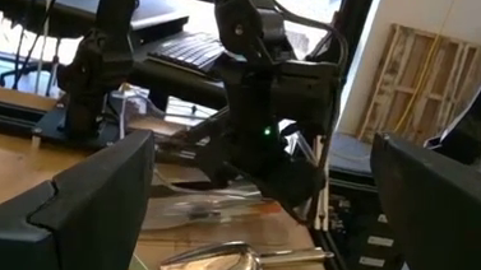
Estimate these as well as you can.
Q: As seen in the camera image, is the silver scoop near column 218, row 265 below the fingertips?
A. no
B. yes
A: B
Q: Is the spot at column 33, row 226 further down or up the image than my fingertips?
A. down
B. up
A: A
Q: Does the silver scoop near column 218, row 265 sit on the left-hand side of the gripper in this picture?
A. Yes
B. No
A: A
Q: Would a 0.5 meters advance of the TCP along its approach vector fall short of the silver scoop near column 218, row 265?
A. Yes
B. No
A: B
